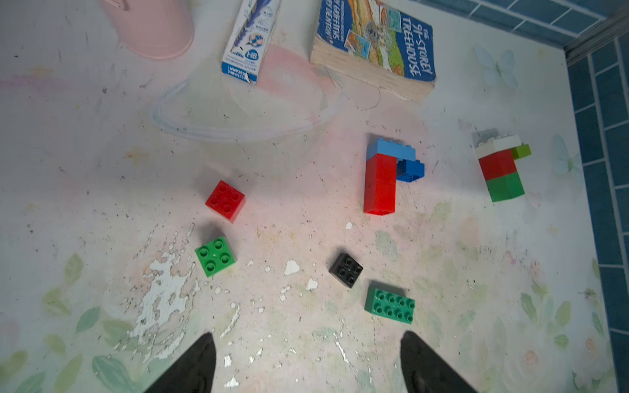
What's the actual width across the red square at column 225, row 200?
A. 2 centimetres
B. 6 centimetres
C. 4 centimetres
C

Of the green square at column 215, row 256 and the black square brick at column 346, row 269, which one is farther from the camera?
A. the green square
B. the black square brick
B

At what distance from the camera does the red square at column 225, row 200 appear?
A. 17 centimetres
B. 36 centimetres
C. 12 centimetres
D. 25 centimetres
D

